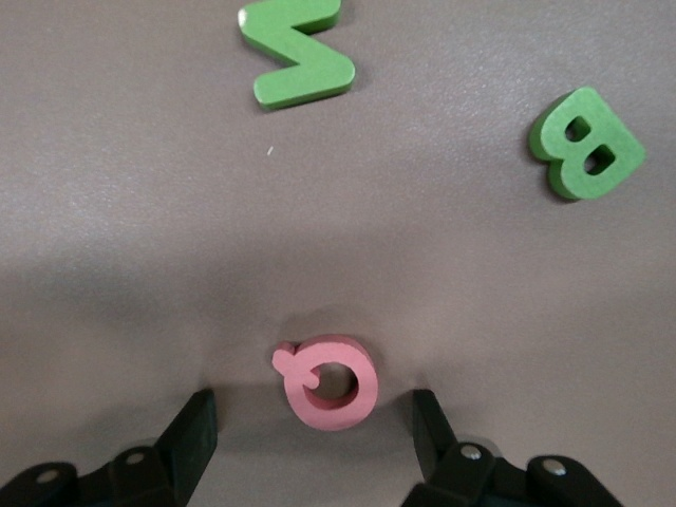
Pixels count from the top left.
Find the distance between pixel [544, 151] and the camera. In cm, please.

12.6 cm

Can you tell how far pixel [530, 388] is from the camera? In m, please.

0.146 m

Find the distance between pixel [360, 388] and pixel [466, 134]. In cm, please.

9.1 cm

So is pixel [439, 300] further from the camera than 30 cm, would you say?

no

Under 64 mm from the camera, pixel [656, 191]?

no

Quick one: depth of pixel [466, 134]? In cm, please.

13.3 cm

